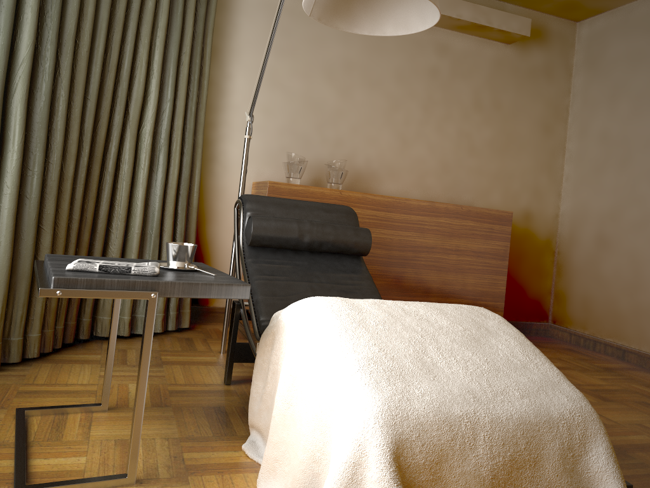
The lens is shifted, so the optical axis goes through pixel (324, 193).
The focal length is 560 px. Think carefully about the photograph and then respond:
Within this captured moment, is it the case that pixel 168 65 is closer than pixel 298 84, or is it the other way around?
pixel 168 65

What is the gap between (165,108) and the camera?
9.78 feet

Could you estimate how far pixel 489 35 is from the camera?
13.4 ft

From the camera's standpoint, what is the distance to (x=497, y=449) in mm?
1151

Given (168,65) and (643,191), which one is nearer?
(168,65)

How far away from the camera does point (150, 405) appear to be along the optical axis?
6.55 ft

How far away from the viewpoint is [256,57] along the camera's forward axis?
3.58 meters

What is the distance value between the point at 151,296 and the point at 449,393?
0.77 meters

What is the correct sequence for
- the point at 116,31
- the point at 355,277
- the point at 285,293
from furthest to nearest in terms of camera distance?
the point at 116,31 → the point at 355,277 → the point at 285,293

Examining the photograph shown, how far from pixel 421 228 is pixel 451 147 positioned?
0.86m

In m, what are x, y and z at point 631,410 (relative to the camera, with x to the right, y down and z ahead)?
(1.41, 1.00, 2.58)

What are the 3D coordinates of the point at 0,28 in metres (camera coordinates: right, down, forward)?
(-1.22, -0.62, 2.10)

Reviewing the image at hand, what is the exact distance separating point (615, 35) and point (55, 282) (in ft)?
13.5

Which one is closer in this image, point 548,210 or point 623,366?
point 623,366

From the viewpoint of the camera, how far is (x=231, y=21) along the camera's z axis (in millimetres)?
3525

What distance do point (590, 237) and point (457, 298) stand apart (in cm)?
125

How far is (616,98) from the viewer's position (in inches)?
158

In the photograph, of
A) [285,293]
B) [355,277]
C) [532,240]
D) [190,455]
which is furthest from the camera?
[532,240]

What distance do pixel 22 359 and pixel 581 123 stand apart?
3.97 meters

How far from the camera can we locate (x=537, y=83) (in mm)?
4325

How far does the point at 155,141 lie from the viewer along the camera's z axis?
2969 mm

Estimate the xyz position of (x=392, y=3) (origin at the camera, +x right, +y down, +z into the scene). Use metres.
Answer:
(0.24, -0.68, 2.01)

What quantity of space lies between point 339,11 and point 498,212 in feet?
6.98
